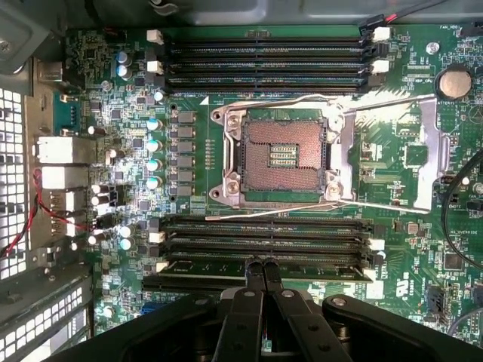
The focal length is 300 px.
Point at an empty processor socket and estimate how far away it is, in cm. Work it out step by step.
Location: (282, 154)
Opposite edges: (241, 154), (324, 156)
Span in pixels = sqrt((324 - 241)^2 + (156 - 154)^2) = 83 px
Physical span: about 5.8 cm
Depth = focal length * physical span / span in pixels = 300 * 5.8 / 83 = 21.0 cm
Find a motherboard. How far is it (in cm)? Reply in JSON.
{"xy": [422, 225], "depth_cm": 20.6}
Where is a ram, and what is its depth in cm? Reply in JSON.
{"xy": [226, 270], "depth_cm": 19.9}
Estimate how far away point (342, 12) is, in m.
0.190
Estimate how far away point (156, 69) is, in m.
0.194
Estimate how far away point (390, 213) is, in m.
0.207
